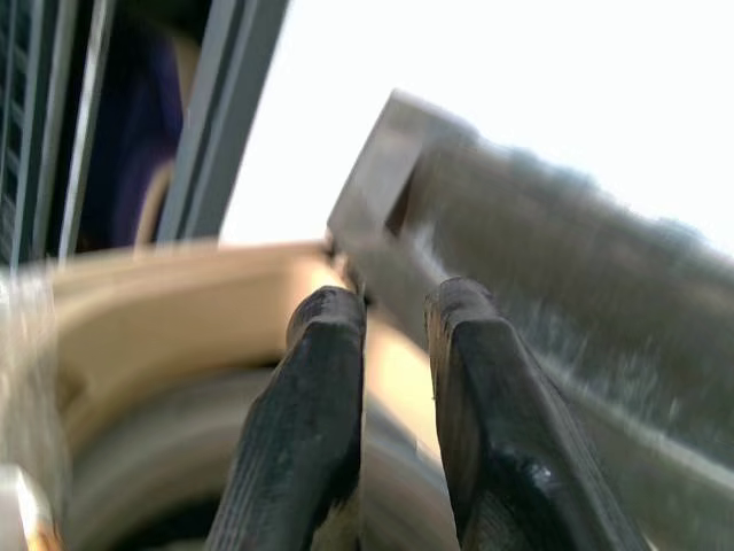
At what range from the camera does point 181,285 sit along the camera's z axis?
1.051 feet

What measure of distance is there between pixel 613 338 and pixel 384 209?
18.8cm

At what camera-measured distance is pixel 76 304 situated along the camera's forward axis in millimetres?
255

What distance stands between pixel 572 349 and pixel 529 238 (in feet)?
0.263

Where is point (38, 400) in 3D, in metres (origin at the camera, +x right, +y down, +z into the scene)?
(-0.149, 0.059, 0.209)

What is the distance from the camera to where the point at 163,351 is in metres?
0.329

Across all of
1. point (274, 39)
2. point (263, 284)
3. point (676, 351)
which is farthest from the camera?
point (274, 39)

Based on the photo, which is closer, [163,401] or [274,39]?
[163,401]

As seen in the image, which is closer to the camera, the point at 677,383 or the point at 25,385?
the point at 25,385

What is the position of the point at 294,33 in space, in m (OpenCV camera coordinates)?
(-0.103, -0.334, 0.656)

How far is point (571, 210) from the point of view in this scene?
0.991ft

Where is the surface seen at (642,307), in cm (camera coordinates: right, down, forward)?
(16.9, 2.3, 28.4)

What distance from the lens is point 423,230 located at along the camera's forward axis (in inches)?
14.33

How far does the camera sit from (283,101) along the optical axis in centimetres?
68.7

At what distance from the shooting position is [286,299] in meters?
0.402

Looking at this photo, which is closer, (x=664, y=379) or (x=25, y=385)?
(x=25, y=385)

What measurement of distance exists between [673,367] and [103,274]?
1.159ft

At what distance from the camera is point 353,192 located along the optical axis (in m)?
0.392

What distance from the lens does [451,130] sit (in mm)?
343

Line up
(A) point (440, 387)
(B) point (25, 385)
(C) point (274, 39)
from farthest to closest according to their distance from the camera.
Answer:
(C) point (274, 39) → (B) point (25, 385) → (A) point (440, 387)

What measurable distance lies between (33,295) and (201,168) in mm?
551

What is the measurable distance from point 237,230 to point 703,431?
0.684 m

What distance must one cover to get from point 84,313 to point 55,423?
2.35 inches
